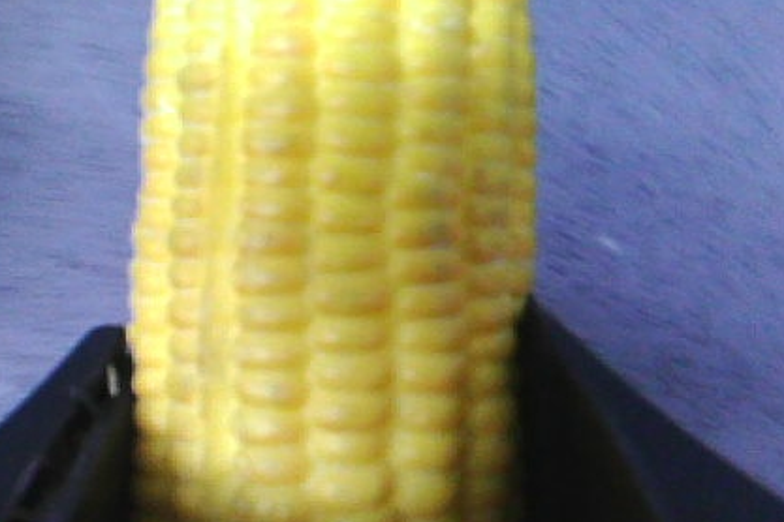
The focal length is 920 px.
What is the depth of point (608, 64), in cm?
33.0
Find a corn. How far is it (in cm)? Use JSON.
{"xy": [333, 265], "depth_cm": 8.9}
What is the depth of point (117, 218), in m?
0.31
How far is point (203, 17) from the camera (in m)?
0.10
